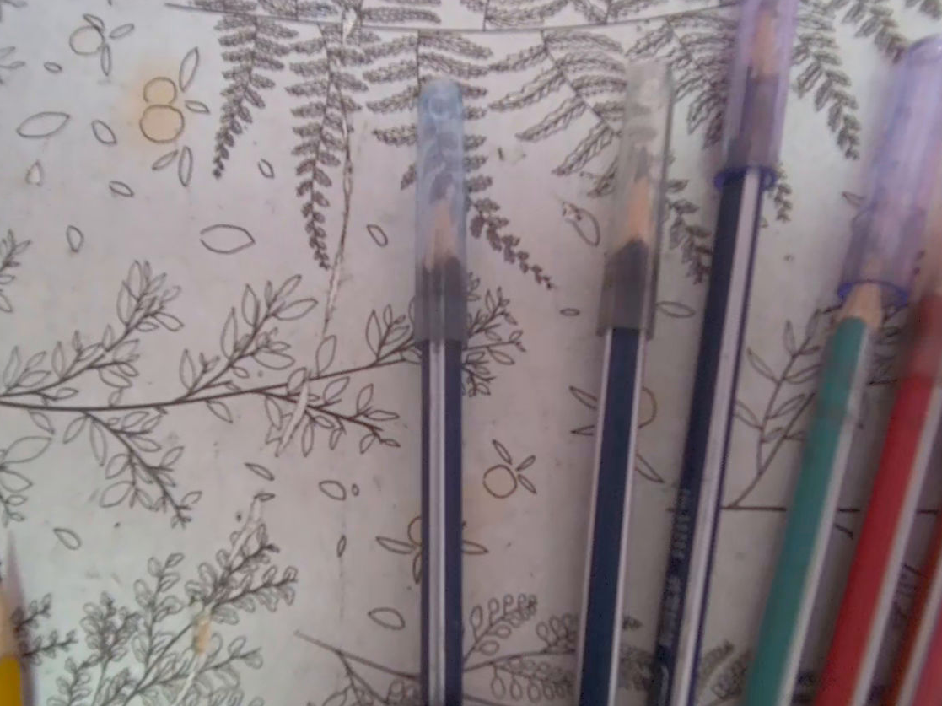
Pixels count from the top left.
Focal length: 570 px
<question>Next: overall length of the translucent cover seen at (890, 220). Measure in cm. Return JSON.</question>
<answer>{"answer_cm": 4.6}</answer>
